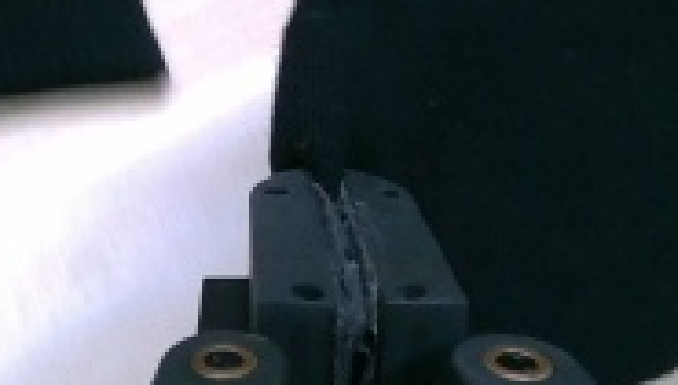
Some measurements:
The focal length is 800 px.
[INFO] the spot at pixel x=20, y=126 depth from viewpoint: 0.192 m
[INFO] d(the spot at pixel x=258, y=364, the spot at pixel x=20, y=126): 0.143 m
[INFO] the spot at pixel x=122, y=317 vs the spot at pixel x=258, y=364 depth delta: 0.098 m
[INFO] the spot at pixel x=148, y=159 distance from viewpoint: 0.195 m
[INFO] the spot at pixel x=536, y=269 z-depth: 0.157 m
[INFO] the spot at pixel x=159, y=243 distance from lens: 0.183 m
[INFO] the spot at pixel x=474, y=155 depth: 0.164 m
[INFO] estimated 3D distance, the spot at pixel x=159, y=243 to the spot at pixel x=148, y=159: 0.024 m
